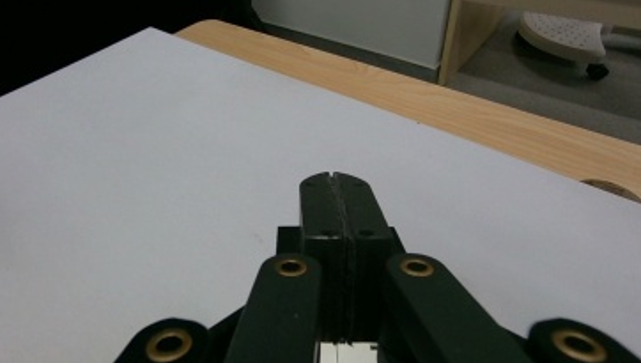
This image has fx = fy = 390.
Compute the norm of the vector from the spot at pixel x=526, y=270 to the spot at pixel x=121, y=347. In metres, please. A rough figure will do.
0.24 m
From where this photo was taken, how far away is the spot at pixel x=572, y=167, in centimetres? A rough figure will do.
32 cm
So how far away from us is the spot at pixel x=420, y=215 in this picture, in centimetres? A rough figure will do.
27 cm
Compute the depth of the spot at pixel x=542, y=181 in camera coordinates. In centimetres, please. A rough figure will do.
29 cm
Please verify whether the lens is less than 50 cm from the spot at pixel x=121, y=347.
Yes
